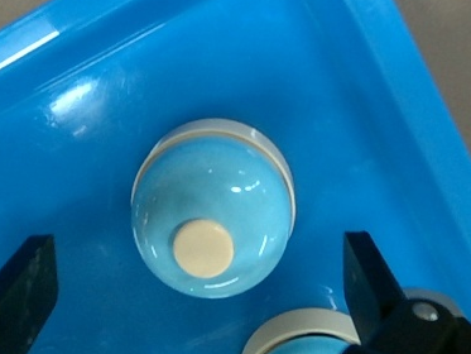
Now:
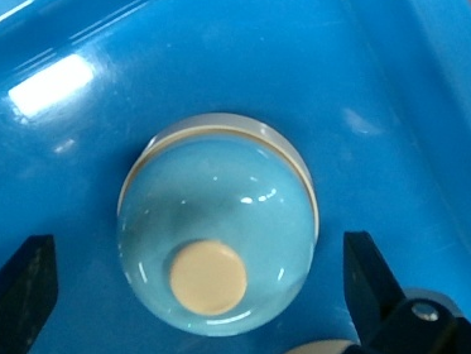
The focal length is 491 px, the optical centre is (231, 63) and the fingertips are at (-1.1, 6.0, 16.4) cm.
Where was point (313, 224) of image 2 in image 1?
[291, 209]
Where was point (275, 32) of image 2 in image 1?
[259, 52]
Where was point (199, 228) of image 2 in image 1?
[197, 210]
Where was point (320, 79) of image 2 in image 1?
[296, 89]
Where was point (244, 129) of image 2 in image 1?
[234, 132]
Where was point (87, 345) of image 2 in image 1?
[104, 310]
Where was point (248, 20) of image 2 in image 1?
[236, 43]
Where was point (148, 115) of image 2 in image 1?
[156, 120]
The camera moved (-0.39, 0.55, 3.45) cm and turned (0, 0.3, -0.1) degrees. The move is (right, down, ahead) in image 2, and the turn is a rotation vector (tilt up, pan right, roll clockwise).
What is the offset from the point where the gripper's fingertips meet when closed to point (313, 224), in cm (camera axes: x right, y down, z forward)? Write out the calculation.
Same point in image 1: (291, 209)
Lens distortion: small
With the camera's turn undone = (291, 209) rotated by (0, -0.3, 0.1) degrees = (288, 209)
Disparity in x = 288 - 313 = -25 px
Pixels from centre = 288 - 231 = 57 px
Depth = (focal length * move right - pixels from centre * move ahead) / disparity = (491 * (-0.39) - 57 * 3.45) / (-25) = (-191.49 - 196.65) / (-25) = -388.14 / (-25) = 15.5 cm
Right of the camera = (x - centre x) * depth / focal length = (313 - 231) * 15.5 / 491 = 2.6 cm
Down from the camera = (y - centre y) * depth / focal length = (224 - 63) * 15.5 / 491 = 5.1 cm
From the fingertips = (right, down, depth) - fingertips = (2.6, 5.1, 15.5) - (-1.1, 6.0, 16.4) = (3.7, -0.9, -0.9) cm
Is that point where the fingertips would close? maybe
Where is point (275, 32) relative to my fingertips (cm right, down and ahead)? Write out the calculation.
Same point in image 1: (259, 52)
Lens distortion: small
With the camera's turn undone = (259, 52) rotated by (0, -0.3, 0.1) degrees = (256, 52)
Disparity in y = 52 - 32 = 20 px
Pixels from centre = 52 - 63 = -11 px
Depth = (focal length * move down - pixels from centre * move ahead) / disparity = (491 * 0.55 - (-11) * 3.45) / 20 = (270.05 - (-37.95)) / 20 = 308 / 20 = 15.4 cm
Right of the camera = (x - centre x) * depth / focal length = (275 - 231) * 15.4 / 491 = 1.4 cm
Down from the camera = (y - centre y) * depth / focal length = (32 - 63) * 15.4 / 491 = -1.0 cm
From the fingertips = (right, down, depth) - fingertips = (1.4, -1.0, 15.4) - (-1.1, 6.0, 16.4) = (2.5, -7.0, -1.0) cm
Is that point where the fingertips would close? no
